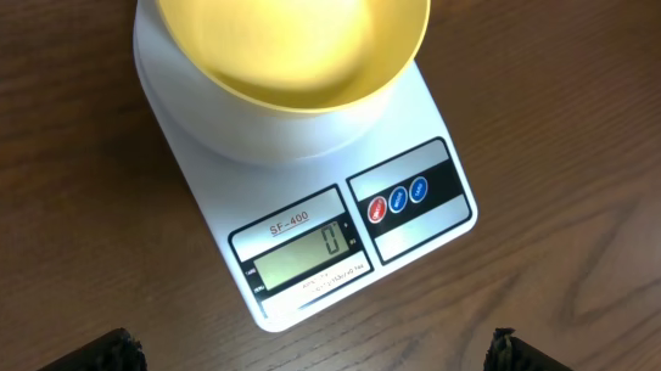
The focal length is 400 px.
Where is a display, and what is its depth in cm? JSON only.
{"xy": [321, 245], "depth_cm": 22.3}
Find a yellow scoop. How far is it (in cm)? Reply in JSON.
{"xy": [303, 55], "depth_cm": 20.7}
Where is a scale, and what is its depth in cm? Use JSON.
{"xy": [332, 194], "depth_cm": 22.4}
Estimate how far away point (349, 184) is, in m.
0.23
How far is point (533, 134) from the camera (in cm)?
27.9
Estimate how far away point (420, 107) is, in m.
0.24
